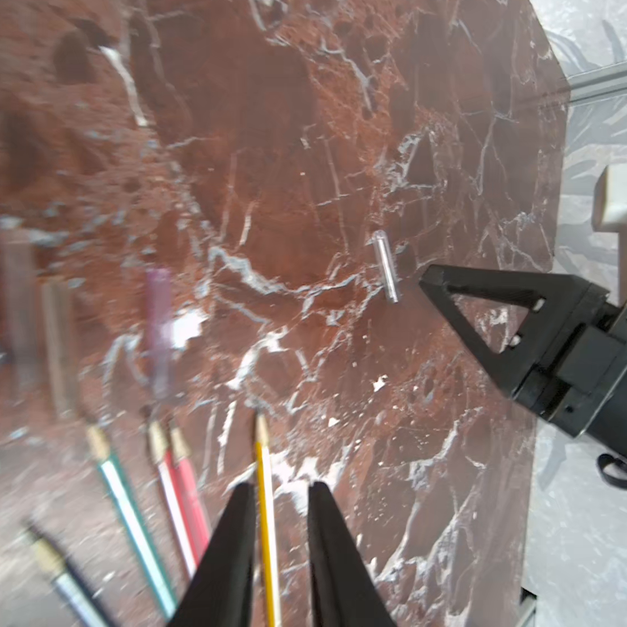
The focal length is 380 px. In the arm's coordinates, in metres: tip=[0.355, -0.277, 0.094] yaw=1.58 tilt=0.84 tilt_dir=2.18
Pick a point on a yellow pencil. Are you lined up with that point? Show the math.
Yellow pencil: pixel (270, 568)
Where the gripper would land, going straight down: (145, 414)
Error right in the image ~ 0.067 m
Error up in the image ~ -0.094 m
Image right, in the arm's axes = (cos(yaw), sin(yaw)) = (cos(1.58), sin(1.58)) = (-0.009, 1.000)
Image up, in the arm's axes = (-sin(yaw), cos(yaw)) = (-1.000, -0.009)
Move = error right * image right + error up * image up = 0.067 * (-0.009, 1.000) + (-0.094) * (-1.000, -0.009) = (0.093, 0.068) m
Target = tip + move = (0.355, -0.277) + (0.093, 0.068) = (0.448, -0.209) m
Length of the move = sqrt(0.093**2 + 0.068**2) = 0.115 m
Lined up (within 0.02 m)? 0.115 >= 0.02, so no
